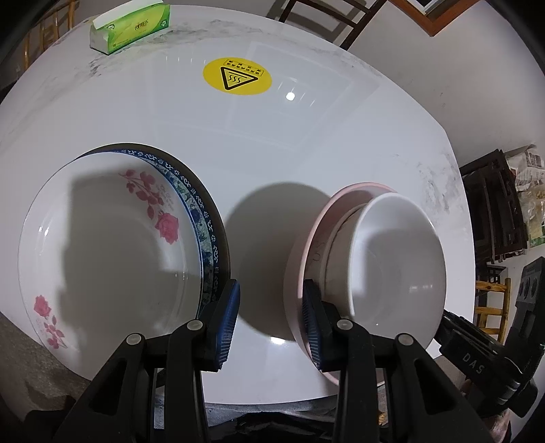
The estimated distance from the greyish bowl near (336,245) to the white marble table near (272,153) is 142 mm.
From the lens, the pink plate near (306,245) is about 109 mm away.
From the lens, the greyish bowl near (336,245) is about 108 mm away.
As the crow flies, the pink plate near (306,245) to the blue-patterned plate near (201,218) is 82 mm.
